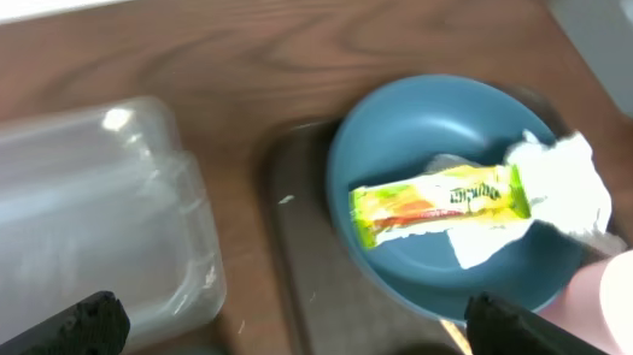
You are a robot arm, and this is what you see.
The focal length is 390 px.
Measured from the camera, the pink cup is 24 centimeters away.
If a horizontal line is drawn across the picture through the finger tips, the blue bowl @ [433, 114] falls above it.
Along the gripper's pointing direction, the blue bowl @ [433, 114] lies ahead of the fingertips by 28 centimeters.
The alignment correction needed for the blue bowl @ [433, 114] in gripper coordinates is 13 centimeters right and 4 centimeters down.
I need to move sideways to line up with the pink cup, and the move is 20 centimeters right.
